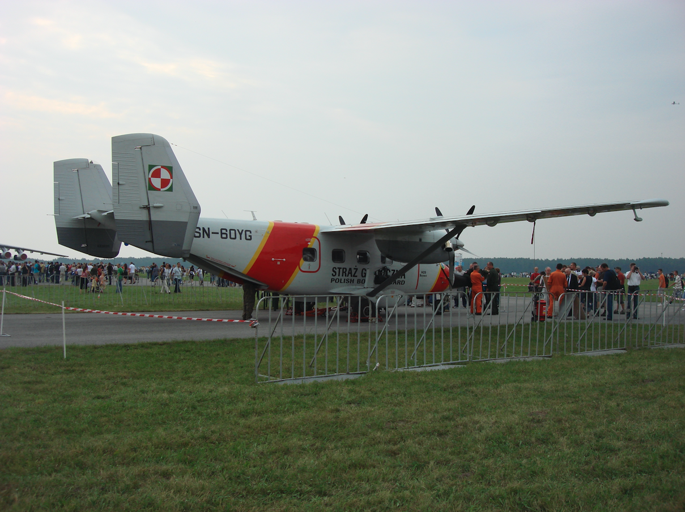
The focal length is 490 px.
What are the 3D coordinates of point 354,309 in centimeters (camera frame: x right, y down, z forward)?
(48, 208, 1892)

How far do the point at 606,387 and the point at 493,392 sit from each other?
1800mm

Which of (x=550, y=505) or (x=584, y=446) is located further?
(x=584, y=446)

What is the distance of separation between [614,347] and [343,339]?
21.5 ft

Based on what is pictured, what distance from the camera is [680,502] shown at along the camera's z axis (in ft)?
12.3

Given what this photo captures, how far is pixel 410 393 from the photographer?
23.3 ft

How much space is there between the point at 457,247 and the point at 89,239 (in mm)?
12710

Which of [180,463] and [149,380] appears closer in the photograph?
[180,463]

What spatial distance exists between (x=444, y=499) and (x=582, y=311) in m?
13.1

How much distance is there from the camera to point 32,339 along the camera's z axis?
38.3 feet

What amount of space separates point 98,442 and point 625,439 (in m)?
5.52

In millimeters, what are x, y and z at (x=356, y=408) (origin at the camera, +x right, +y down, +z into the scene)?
(178, 1990, 6379)

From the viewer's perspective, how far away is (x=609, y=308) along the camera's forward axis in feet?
38.5

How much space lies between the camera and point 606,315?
11.1m

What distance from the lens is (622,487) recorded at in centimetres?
408

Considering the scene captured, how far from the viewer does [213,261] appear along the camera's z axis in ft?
49.5

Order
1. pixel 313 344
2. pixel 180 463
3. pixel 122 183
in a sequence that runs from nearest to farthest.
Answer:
1. pixel 180 463
2. pixel 313 344
3. pixel 122 183

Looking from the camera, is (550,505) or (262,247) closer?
(550,505)

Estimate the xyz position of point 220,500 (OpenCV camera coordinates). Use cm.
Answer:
(-96, 193, 384)

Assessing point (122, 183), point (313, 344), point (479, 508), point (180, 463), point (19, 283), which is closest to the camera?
point (479, 508)

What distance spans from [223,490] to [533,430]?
3.45 m

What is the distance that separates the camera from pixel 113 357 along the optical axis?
31.6 feet

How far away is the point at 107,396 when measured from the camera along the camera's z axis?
6828 mm
